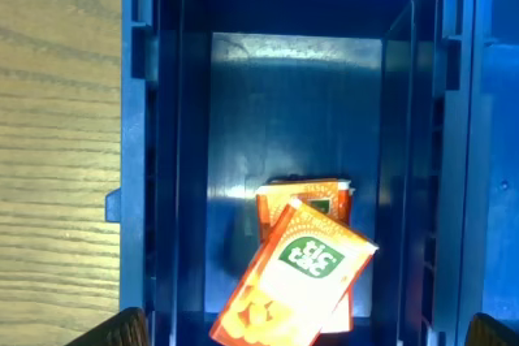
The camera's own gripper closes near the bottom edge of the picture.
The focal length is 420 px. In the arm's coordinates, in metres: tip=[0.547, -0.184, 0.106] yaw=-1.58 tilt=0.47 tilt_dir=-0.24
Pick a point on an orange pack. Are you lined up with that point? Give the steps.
Orange pack: pixel (295, 288)
Spot straight below the gripper: (290, 276)
Offset right in the picture ≈ 0.002 m
Offset up in the picture ≈ -0.005 m
Picture right, in the arm's axes = (cos(yaw), sin(yaw)) = (cos(-1.58), sin(-1.58)) = (-0.009, -1.000)
Picture up, in the arm's axes = (-sin(yaw), cos(yaw)) = (1.000, -0.009)
Move = offset right × picture right + offset up × picture up = 0.002 × (-0.009, -1.000) + (-0.005) × (1.000, -0.009) = (-0.005, -0.002) m
Goal = tip + move = (0.547, -0.184) + (-0.005, -0.002) = (0.542, -0.186) m
Distance to move = √((-0.005)² + (-0.002)²) = 0.005 m
Lined up (within 0.02 m)? 0.005 < 0.02, so yes
